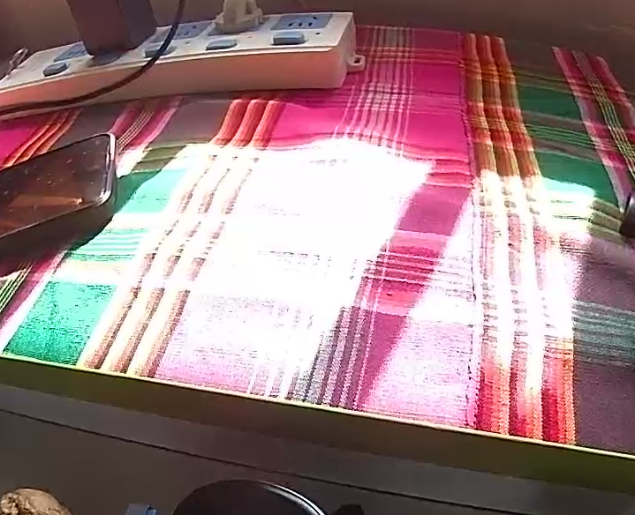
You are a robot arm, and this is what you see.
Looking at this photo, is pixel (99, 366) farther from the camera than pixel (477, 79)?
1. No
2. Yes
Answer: 1
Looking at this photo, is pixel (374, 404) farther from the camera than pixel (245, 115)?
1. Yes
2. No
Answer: 2
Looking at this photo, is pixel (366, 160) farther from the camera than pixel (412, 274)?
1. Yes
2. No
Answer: 1
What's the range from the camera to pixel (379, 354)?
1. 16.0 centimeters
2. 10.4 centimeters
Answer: 1
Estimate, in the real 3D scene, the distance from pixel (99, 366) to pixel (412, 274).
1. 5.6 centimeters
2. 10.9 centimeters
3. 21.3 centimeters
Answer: 2
